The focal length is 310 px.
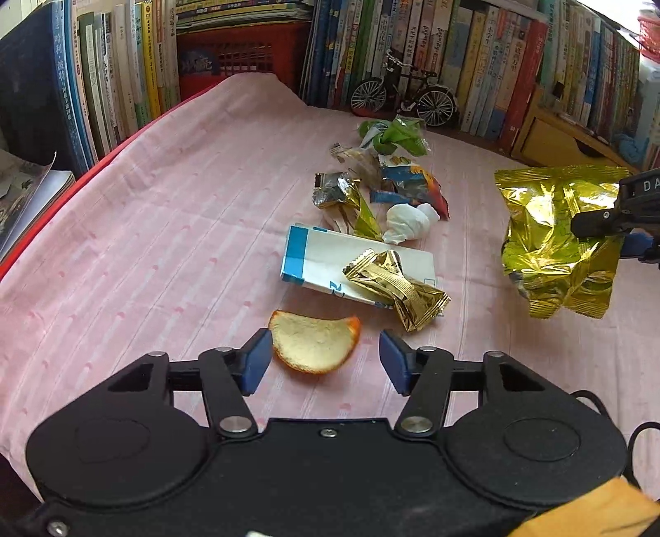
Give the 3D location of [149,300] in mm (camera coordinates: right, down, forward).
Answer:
(-137, 31, 207)

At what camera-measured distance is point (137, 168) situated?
0.276 m

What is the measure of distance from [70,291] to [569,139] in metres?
0.670

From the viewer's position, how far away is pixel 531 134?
0.380m

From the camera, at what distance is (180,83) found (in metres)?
0.448

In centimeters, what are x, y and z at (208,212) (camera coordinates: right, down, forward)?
(-11.1, -4.5, 27.2)

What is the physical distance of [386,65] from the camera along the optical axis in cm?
40.0

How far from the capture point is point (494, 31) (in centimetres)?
31.5

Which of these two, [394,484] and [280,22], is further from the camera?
[280,22]

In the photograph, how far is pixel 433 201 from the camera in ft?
0.910

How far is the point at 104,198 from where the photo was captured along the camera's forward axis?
0.241 metres

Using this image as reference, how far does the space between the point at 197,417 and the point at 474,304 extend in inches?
8.51

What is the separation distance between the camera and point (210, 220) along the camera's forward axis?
0.869 ft

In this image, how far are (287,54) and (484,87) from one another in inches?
12.36

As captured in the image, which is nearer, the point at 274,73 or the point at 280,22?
the point at 280,22

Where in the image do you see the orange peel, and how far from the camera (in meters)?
(314, 343), 0.184 meters

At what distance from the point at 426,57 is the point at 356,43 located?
11.1 cm

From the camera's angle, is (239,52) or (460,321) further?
(239,52)
